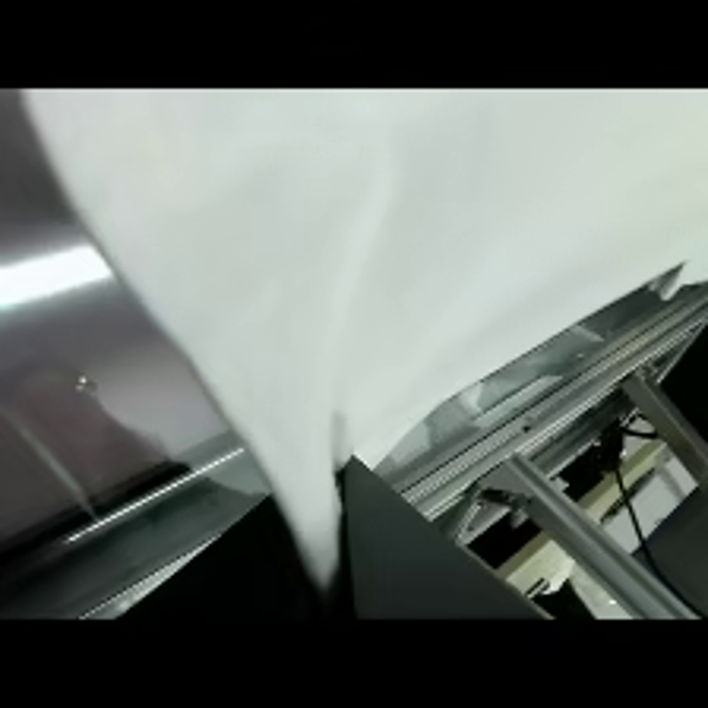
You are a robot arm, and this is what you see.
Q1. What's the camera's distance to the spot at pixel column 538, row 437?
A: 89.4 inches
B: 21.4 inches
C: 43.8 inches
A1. B

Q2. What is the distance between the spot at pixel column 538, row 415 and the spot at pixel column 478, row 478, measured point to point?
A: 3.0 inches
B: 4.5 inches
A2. A

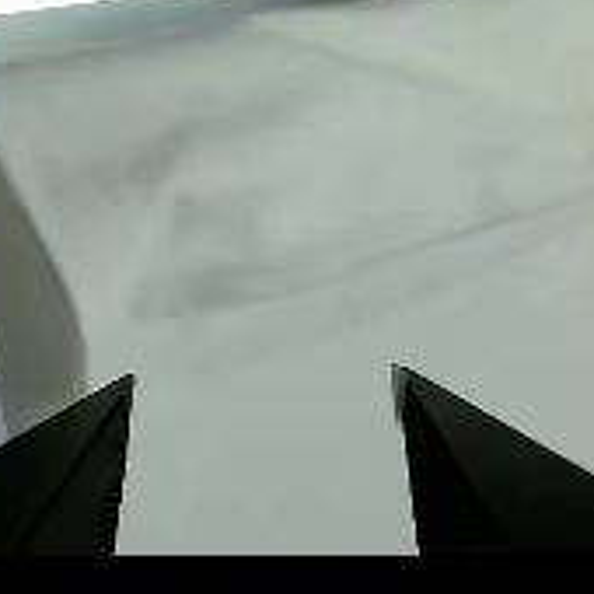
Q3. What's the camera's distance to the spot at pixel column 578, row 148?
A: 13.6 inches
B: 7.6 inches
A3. A

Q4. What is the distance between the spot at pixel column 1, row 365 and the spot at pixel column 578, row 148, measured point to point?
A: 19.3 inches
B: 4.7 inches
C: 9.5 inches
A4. C

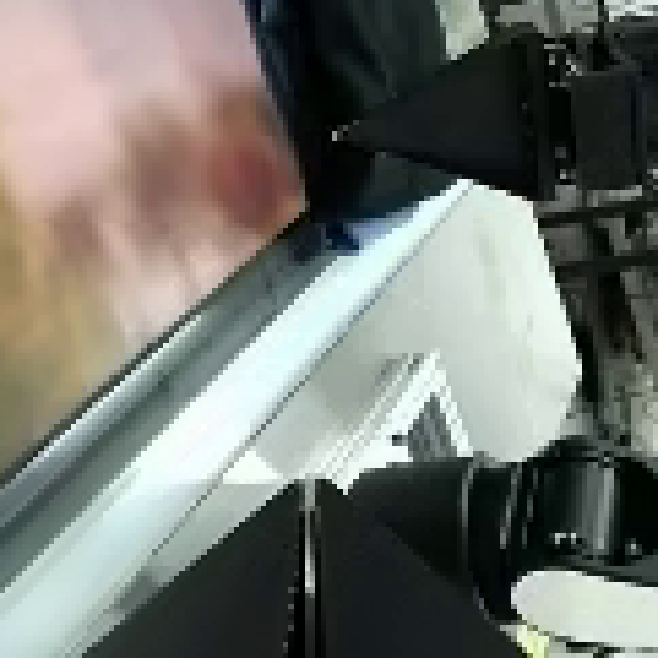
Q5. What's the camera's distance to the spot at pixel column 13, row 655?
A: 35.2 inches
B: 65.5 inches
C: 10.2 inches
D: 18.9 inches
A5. D

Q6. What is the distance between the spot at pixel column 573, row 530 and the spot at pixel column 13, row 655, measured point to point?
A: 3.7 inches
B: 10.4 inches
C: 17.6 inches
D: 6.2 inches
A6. B

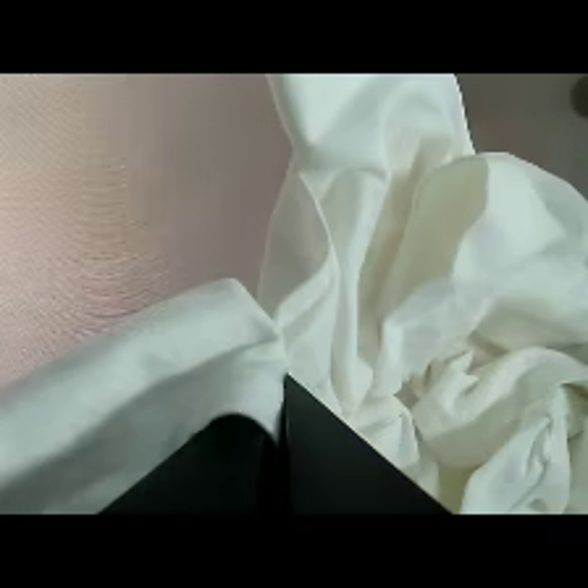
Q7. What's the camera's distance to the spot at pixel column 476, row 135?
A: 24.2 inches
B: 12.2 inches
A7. B

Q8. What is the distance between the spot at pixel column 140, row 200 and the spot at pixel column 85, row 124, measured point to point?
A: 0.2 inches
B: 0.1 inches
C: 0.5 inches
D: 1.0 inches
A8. D

